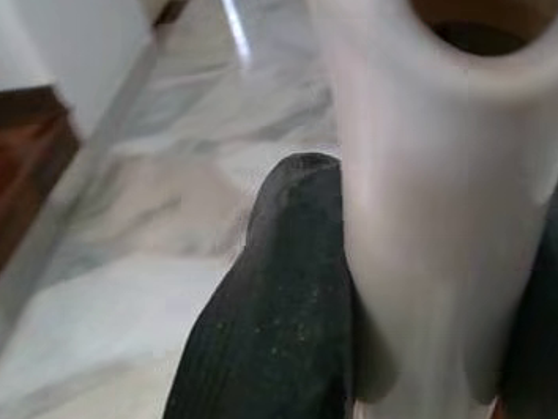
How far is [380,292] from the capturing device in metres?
0.07

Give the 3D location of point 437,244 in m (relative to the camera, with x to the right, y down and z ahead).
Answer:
(0.015, 0.003, 0.059)

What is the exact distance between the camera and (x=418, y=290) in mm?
63

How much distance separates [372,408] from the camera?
81mm

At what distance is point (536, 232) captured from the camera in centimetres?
6.1

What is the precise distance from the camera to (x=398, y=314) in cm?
6.6

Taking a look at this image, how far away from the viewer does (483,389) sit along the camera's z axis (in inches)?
3.07

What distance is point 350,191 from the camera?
0.199 ft

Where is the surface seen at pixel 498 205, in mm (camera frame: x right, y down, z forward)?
(20, 0, 57)

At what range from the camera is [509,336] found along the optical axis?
7.3 centimetres

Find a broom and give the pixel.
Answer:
(454, 84)
